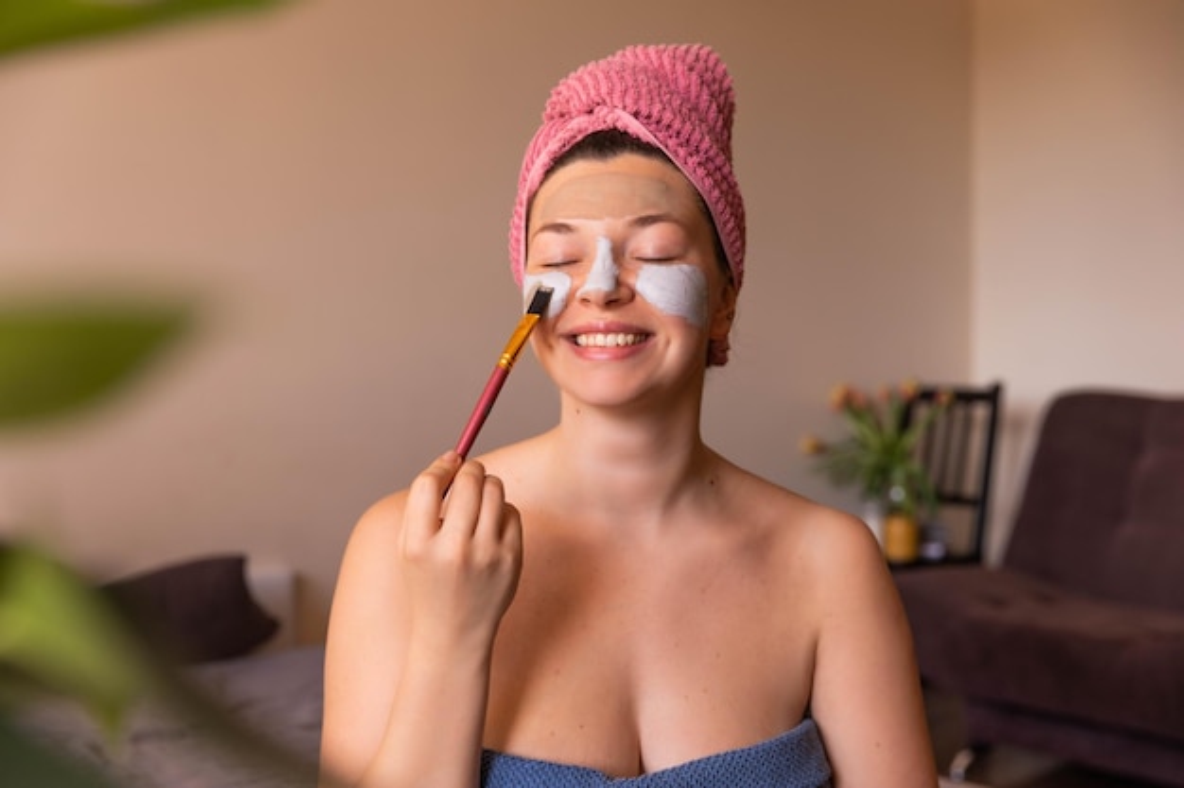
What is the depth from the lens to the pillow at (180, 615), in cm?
279.1
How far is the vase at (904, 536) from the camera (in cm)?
418.9
